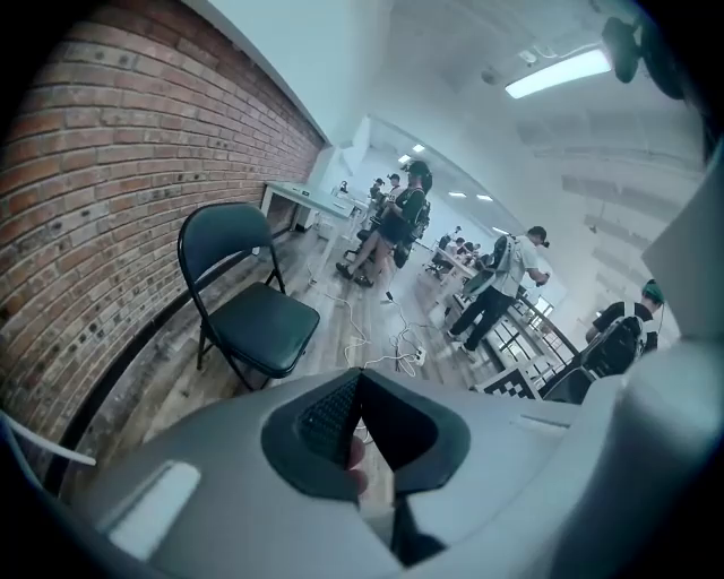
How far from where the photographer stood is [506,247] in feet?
4.936

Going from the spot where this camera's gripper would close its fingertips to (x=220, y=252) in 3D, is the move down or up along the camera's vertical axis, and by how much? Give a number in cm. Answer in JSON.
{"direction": "up", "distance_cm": 16.2}

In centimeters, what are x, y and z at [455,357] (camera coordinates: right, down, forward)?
(111.2, 86.4, 178.8)

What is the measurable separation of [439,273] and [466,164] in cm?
258.3

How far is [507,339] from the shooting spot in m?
2.246

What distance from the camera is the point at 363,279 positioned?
7.163 feet

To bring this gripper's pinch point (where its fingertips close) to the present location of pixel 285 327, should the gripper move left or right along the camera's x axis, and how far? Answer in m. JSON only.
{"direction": "left", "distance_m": 0.324}

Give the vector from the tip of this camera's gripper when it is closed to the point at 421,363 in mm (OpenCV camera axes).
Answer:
(550, 678, 1352)

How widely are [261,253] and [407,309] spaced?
190.8 centimetres

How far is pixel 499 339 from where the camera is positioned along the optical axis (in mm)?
2390

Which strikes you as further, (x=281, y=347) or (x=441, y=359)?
(x=441, y=359)

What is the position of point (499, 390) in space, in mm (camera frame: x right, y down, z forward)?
(162, 125, 149)

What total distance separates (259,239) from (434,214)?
451.8 cm

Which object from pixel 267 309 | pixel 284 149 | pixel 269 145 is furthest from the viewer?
pixel 284 149

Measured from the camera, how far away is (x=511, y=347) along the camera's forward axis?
7.050ft

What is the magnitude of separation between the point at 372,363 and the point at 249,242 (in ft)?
3.718

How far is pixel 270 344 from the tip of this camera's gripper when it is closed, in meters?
0.599

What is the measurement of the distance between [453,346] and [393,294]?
106.6 cm

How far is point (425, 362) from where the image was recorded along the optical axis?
4.941 feet

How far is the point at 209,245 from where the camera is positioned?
419mm

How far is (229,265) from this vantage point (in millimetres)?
1260

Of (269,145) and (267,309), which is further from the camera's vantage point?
(269,145)

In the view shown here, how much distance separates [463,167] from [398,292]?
2318 millimetres

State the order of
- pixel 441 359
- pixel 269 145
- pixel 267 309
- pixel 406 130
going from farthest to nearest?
pixel 406 130, pixel 441 359, pixel 269 145, pixel 267 309

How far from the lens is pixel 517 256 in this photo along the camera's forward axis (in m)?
1.457

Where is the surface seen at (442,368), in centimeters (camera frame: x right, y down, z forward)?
(82.9, 84.6, 154.5)

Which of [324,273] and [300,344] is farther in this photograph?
[324,273]
